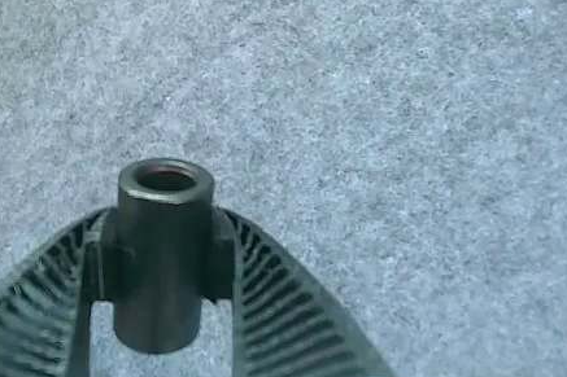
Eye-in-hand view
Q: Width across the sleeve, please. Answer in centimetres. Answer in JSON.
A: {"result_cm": 2.2}
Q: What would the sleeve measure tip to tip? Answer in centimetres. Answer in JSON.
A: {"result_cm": 3.8}
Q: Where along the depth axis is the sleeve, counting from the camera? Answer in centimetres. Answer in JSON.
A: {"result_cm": 11.0}
